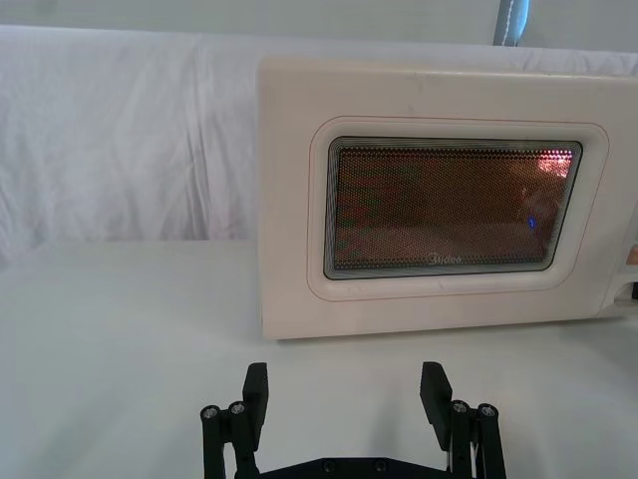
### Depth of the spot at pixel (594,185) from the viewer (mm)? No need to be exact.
355 millimeters

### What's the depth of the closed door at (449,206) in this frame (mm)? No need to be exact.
346 millimeters

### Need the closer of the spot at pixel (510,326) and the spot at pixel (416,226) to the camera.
the spot at pixel (416,226)

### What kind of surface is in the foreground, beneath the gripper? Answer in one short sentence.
It is a smooth, plain white surface, like a tabletop.

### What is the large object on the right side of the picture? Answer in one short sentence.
It is a cream-coloured microwave oven.

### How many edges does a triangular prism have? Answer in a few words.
Nine edges

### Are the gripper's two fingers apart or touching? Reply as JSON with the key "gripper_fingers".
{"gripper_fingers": "apart"}

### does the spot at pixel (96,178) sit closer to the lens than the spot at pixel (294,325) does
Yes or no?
no

